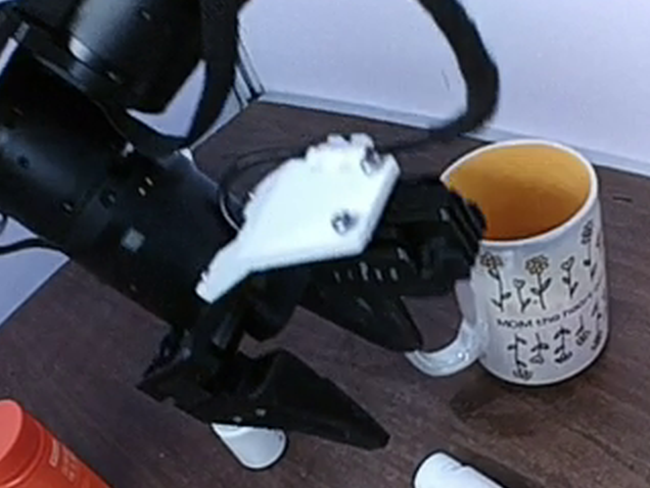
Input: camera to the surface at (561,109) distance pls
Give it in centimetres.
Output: It's 55.7 centimetres away.
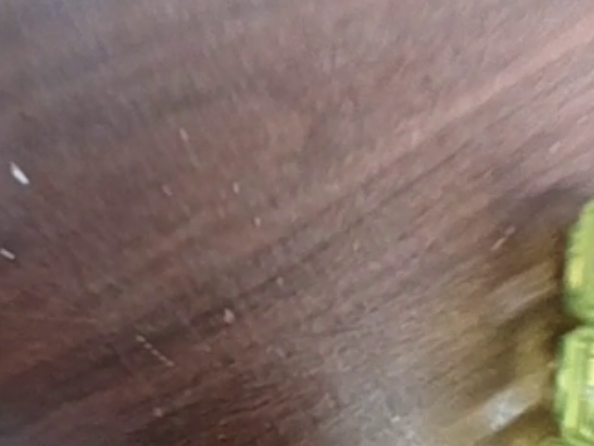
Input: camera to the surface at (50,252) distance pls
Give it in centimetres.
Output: It's 15.0 centimetres away.
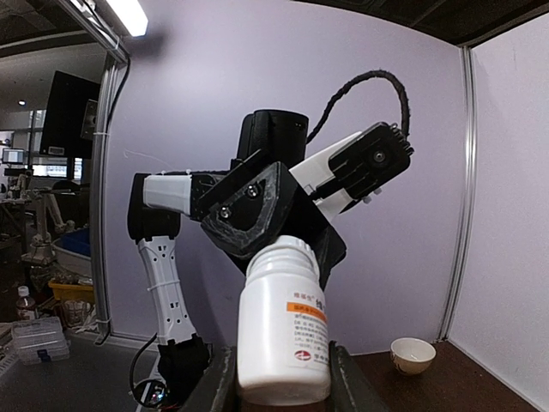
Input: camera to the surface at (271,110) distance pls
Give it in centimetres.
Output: It's 26.5 centimetres away.
